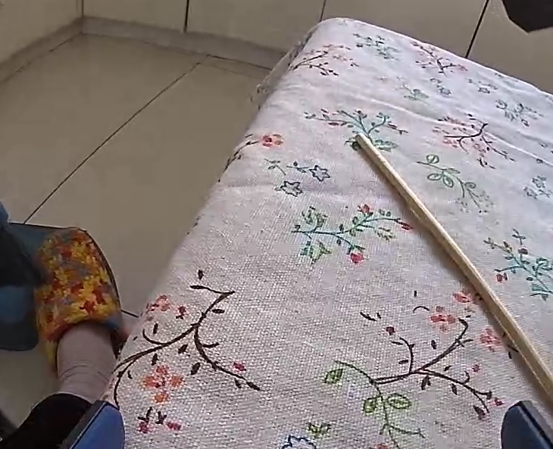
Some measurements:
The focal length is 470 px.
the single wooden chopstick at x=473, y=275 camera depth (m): 0.175
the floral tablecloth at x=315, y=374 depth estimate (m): 0.134
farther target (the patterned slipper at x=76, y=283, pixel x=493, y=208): patterned slipper at x=76, y=283
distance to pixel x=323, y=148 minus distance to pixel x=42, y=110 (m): -0.775
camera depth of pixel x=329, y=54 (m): 0.304
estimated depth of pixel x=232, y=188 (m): 0.190
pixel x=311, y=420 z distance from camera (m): 0.122
